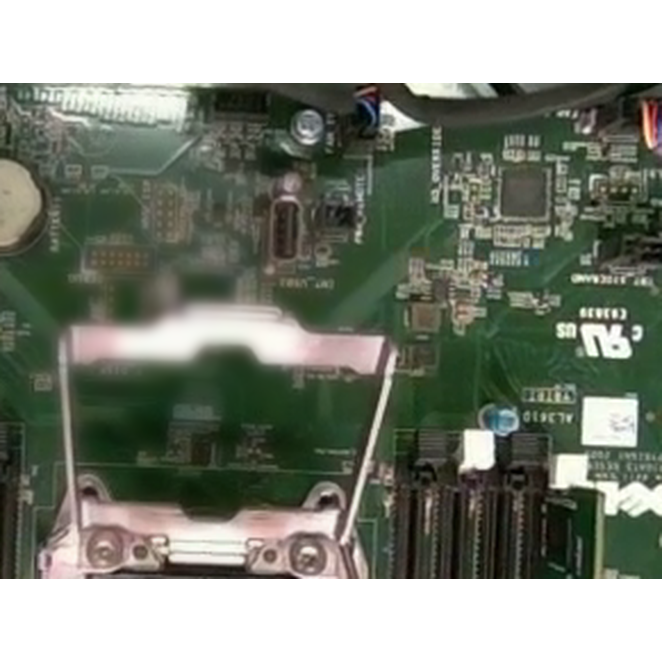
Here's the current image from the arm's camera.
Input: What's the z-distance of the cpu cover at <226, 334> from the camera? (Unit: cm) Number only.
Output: 16.1
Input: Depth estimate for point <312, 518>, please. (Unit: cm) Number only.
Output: 20.4
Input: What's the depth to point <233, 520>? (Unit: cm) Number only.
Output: 19.9
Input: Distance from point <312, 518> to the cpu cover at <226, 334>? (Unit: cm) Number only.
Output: 6.1
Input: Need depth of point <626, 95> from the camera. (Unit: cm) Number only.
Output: 22.6
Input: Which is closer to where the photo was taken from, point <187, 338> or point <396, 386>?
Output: point <187, 338>
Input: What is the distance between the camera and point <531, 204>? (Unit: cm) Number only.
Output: 22.6
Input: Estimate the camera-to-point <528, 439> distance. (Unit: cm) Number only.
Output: 20.7
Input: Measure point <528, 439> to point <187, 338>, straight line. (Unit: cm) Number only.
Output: 8.5
